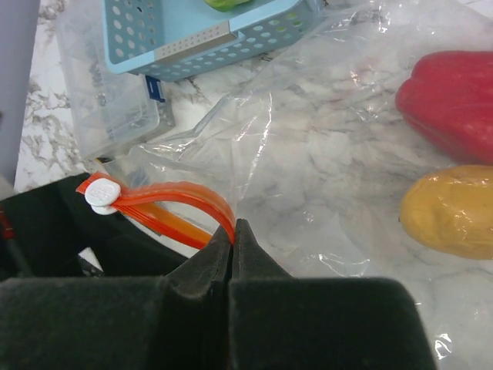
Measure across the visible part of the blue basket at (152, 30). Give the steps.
Physical size ≈ 19.2 cm
Opposite edges: (105, 40), (296, 40)
Apparent size = 296 − 105 = 191 px
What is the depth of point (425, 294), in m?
0.25
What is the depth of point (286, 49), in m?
0.30
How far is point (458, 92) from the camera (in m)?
0.19
